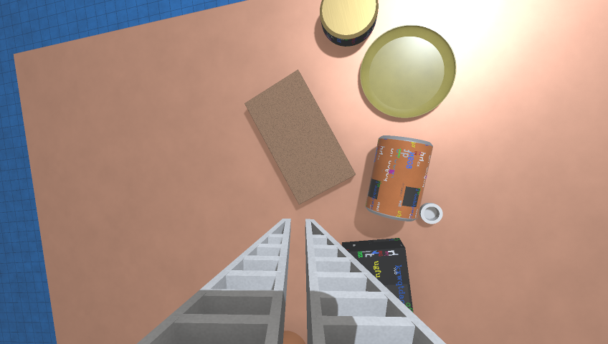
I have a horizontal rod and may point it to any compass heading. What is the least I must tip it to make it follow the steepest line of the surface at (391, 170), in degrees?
24°

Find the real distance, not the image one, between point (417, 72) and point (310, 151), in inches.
8.0 inches

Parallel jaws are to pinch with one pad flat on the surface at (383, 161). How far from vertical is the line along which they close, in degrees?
48°

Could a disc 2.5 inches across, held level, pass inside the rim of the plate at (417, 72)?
Yes

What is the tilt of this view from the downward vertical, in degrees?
11°

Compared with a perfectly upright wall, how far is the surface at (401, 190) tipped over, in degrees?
89°

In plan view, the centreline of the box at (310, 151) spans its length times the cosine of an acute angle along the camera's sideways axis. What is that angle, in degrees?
61°

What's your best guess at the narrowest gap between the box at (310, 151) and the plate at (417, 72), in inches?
2.8 inches

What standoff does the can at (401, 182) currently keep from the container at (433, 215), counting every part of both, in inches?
0.6 inches

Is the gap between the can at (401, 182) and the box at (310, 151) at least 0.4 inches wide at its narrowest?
Yes

